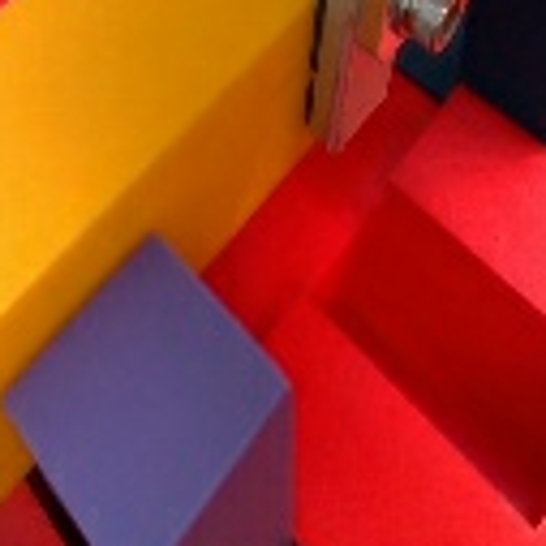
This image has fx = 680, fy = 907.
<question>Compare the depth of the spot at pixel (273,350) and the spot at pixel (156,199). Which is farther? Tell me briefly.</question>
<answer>The spot at pixel (273,350) is farther.</answer>
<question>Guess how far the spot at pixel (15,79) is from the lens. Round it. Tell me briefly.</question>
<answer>I'd estimate 4 in.</answer>
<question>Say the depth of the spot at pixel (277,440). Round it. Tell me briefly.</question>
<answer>It's about 4 in away.</answer>
